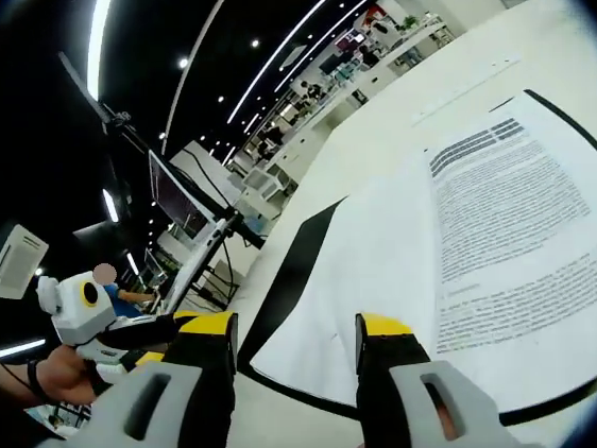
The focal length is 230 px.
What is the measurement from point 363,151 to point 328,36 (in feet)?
21.119

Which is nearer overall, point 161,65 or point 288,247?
point 288,247

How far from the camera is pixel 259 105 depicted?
5.183 metres

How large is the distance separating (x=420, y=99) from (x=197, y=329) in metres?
0.581

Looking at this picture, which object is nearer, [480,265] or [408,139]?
[480,265]

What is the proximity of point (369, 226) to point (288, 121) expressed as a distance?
554.7 centimetres

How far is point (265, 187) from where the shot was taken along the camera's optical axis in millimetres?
3332

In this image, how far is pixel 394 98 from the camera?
0.582m

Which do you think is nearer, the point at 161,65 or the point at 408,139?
the point at 408,139

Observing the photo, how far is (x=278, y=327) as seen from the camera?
0.905ft

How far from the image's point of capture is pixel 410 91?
50.3 cm

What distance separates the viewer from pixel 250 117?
5.217 meters

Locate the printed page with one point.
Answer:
(517,225)

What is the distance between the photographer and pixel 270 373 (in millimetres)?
211

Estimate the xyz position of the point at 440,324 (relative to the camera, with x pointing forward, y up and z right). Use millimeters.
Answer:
(114, -65, 92)

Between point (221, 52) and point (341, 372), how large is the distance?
446.7 centimetres

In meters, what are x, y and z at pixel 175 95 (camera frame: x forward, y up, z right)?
(2.692, 2.007, -1.897)

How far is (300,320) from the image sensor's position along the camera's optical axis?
248 mm
